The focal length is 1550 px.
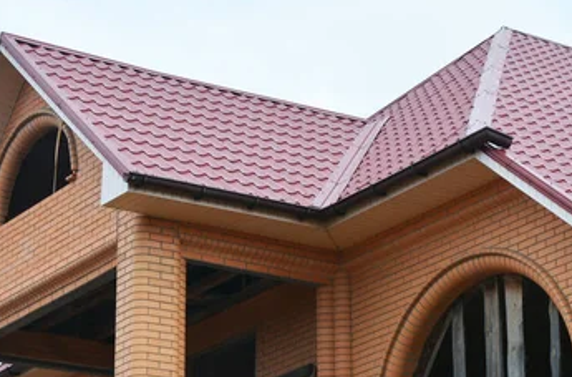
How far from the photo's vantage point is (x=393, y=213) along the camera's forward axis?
13.7m

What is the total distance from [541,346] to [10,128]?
639 centimetres

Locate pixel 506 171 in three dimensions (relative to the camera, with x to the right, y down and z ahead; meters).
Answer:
(1.72, -0.13, 12.06)

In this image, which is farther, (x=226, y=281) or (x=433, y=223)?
(x=226, y=281)

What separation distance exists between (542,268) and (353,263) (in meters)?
2.56

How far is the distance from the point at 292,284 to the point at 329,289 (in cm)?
93

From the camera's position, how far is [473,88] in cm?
1496

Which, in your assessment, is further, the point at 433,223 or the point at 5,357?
the point at 5,357

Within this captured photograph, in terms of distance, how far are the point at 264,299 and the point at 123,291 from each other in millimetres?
2748

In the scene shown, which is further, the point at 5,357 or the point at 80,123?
the point at 5,357

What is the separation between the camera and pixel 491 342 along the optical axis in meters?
13.1

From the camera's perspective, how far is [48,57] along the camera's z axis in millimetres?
15545

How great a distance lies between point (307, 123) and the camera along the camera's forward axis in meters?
16.1

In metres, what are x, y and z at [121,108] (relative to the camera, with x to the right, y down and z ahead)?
(-1.55, -0.75, 14.73)

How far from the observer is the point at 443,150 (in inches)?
492

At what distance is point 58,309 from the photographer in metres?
16.9

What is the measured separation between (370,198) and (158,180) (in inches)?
73.8

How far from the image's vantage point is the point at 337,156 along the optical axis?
15.3 metres

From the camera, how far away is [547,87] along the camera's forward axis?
1495 centimetres

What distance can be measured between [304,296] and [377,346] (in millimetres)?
1604

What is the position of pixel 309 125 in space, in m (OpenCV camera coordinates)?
(0.24, -0.65, 16.06)
